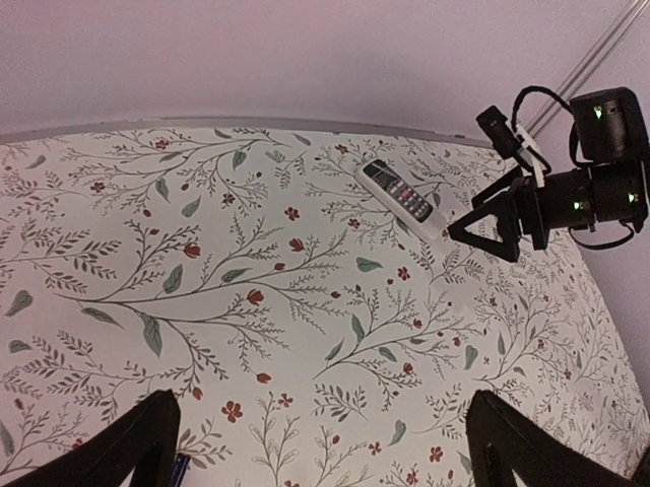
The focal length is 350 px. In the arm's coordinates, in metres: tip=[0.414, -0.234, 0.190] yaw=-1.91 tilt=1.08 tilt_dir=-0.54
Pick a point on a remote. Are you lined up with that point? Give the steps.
Remote: pixel (376, 177)
Going straight down, the gripper lands at: (238, 434)
Gap right in the image ≈ 0.134 m
Gap up in the image ≈ 0.304 m
Image right, in the arm's axes = (cos(yaw), sin(yaw)) = (cos(-1.91), sin(-1.91)) = (-0.333, -0.943)
Image up, in the arm's axes = (-sin(yaw), cos(yaw)) = (0.943, -0.333)
Move = gap right × image right + gap up × image up = 0.134 × (-0.333, -0.943) + 0.304 × (0.943, -0.333) = (0.242, -0.228) m
Goal = tip + move = (0.414, -0.234) + (0.242, -0.228) = (0.656, -0.462) m
Length of the move = √(0.242² + (-0.228)²) = 0.332 m
Lined up (within 0.02 m)? 0.332 ≥ 0.02, so no
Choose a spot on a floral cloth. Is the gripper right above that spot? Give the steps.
Floral cloth: pixel (219, 268)
Going straight down, the gripper lands at: (238, 434)
Gap right in the image ≈ -0.032 m
Gap up in the image ≈ 0.146 m
Image right, in the arm's axes = (cos(yaw), sin(yaw)) = (cos(-1.91), sin(-1.91)) = (-0.333, -0.943)
Image up, in the arm's axes = (-sin(yaw), cos(yaw)) = (0.943, -0.333)
Move = gap right × image right + gap up × image up = -0.032 × (-0.333, -0.943) + 0.146 × (0.943, -0.333) = (0.148, -0.018) m
Goal = tip + move = (0.414, -0.234) + (0.148, -0.018) = (0.562, -0.252) m
Length of the move = √(0.148² + (-0.018)²) = 0.149 m
Lined up (within 0.02 m)? 0.149 ≥ 0.02, so no
